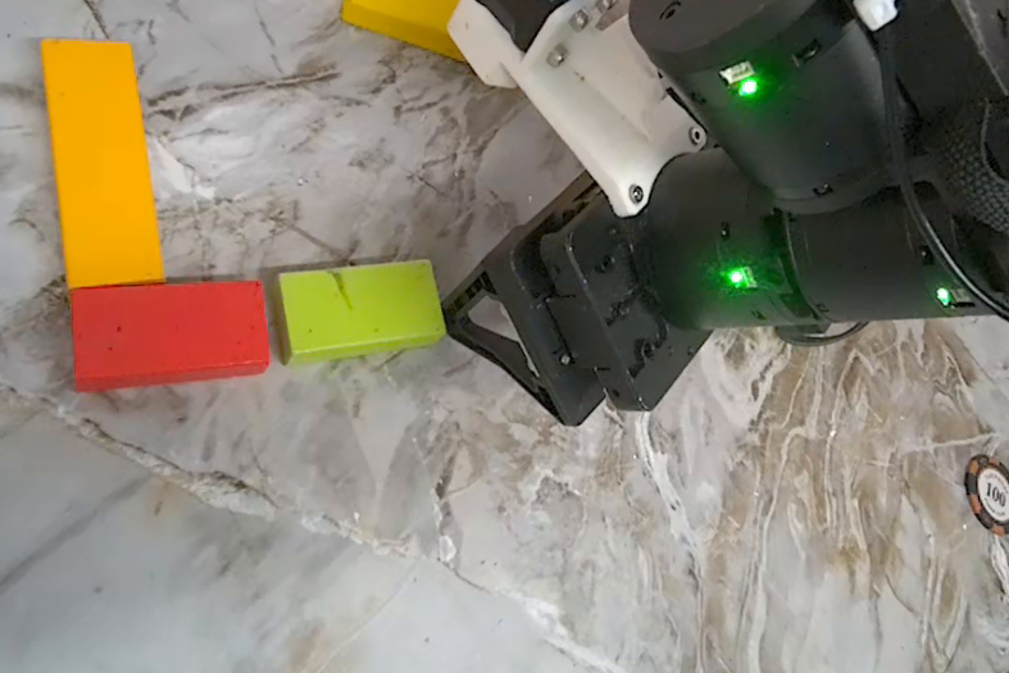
The true width of the red block seen at (164,332) is 32 millimetres.
